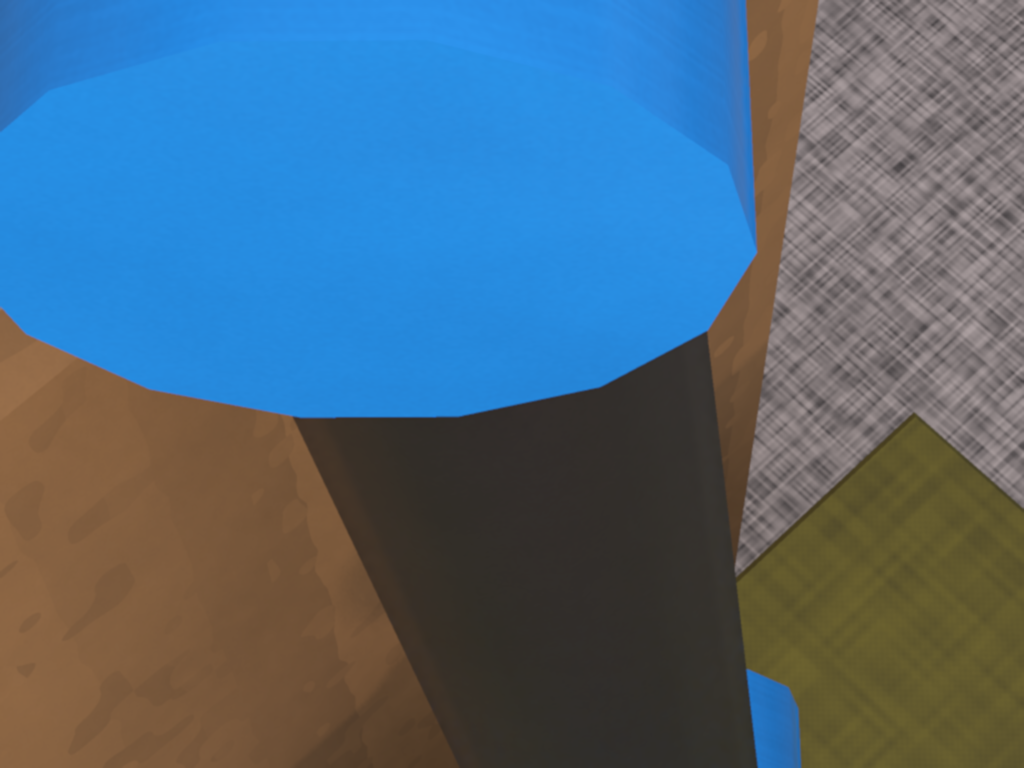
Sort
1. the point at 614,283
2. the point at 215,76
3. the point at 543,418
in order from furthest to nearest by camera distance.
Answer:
the point at 543,418 → the point at 614,283 → the point at 215,76

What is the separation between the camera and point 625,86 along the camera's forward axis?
215mm

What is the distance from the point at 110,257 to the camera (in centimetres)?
24.0

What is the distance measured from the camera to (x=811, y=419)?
165.6cm

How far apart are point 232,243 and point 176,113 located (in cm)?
2.3

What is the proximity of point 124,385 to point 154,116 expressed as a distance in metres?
0.35

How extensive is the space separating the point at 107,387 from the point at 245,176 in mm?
334

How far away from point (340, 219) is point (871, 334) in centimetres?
146.9

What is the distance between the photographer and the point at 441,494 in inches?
12.71

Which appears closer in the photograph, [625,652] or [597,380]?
[597,380]

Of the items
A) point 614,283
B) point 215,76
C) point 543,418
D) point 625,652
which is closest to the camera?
point 215,76

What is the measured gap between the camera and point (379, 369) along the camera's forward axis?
262 mm

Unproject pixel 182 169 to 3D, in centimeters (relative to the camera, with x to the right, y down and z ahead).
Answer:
(-2.9, -1.9, 22.5)

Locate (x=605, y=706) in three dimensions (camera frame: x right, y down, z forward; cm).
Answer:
(1.5, 5.0, 40.2)

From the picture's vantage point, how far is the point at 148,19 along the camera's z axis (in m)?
0.21

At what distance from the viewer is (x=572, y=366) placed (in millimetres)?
261

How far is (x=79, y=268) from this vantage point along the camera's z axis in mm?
242

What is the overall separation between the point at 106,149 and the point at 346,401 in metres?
0.06

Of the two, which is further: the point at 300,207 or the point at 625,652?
the point at 625,652

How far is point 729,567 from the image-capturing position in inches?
16.44

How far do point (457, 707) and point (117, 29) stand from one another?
22.0 cm

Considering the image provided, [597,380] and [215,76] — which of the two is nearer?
[215,76]

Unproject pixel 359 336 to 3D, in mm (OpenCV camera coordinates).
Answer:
(-15, -5, 255)
